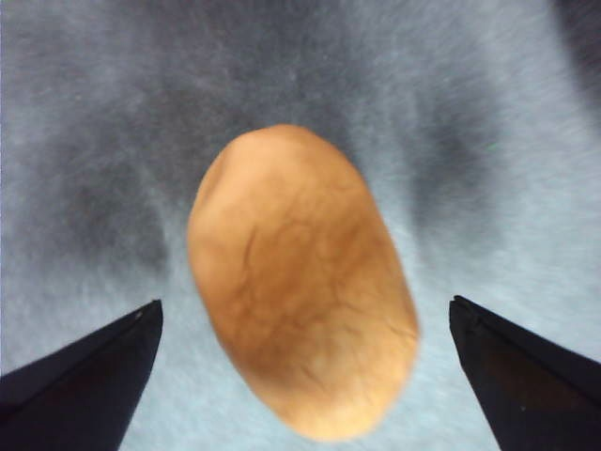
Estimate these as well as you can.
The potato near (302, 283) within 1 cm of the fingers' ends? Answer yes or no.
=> no
